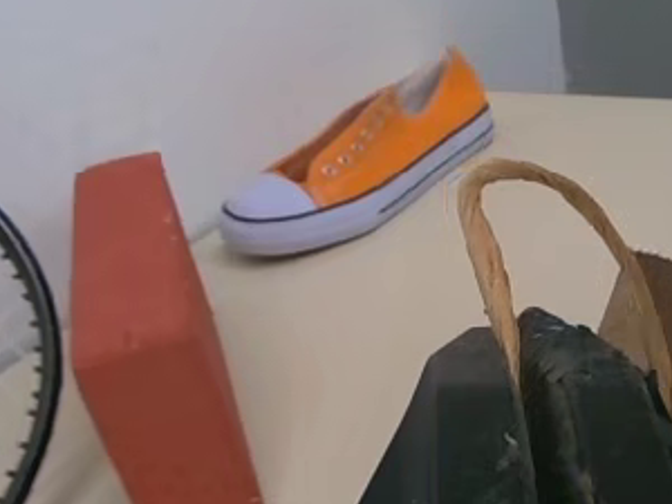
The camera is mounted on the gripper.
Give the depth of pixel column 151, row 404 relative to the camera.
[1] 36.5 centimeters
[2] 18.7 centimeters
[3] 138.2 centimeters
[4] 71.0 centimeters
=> 1
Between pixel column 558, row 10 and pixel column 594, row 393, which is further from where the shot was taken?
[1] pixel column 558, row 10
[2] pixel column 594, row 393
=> 1
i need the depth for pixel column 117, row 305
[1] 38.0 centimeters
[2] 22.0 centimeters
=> 1
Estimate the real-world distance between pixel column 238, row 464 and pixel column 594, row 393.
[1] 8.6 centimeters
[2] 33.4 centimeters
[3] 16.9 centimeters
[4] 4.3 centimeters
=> 2
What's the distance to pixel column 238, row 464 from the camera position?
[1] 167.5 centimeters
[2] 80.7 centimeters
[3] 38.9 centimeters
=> 3
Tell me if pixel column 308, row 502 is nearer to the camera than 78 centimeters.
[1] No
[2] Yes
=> 2
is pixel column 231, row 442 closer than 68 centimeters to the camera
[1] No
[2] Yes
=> 2
